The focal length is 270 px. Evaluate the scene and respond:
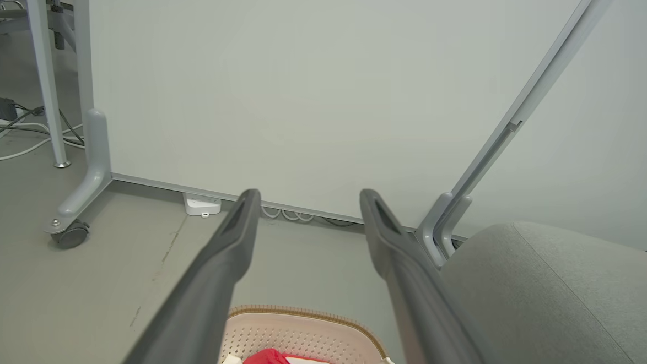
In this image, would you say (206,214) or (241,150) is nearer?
(241,150)

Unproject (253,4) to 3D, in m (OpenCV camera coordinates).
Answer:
(-0.134, -0.339, 0.498)

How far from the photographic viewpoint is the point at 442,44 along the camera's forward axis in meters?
0.581

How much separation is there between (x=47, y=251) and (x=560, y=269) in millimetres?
992

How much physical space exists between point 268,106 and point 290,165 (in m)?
0.167

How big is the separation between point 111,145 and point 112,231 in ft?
0.675

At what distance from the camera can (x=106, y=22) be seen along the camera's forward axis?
0.483m

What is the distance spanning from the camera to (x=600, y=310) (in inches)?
15.62

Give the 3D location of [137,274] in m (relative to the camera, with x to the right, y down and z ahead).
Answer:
(-0.394, 0.197, 0.558)

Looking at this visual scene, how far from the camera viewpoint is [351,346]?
471 mm

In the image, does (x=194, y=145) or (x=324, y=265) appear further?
(x=324, y=265)

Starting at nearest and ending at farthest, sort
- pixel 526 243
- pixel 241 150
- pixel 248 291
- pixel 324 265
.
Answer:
pixel 526 243, pixel 248 291, pixel 241 150, pixel 324 265

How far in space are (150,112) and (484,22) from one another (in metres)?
0.754

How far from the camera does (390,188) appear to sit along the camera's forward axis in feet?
2.607

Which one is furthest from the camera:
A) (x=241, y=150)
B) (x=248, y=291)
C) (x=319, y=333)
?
(x=241, y=150)

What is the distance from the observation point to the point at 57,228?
514 mm

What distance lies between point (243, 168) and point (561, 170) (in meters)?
0.970

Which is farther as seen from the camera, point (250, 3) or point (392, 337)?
point (392, 337)

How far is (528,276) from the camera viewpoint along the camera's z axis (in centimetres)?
48.6

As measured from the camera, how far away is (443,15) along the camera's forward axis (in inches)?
21.55

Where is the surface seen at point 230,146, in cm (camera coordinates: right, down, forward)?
(-23.1, -8.9, 65.9)

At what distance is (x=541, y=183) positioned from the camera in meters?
0.860

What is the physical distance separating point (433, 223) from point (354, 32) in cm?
62.9
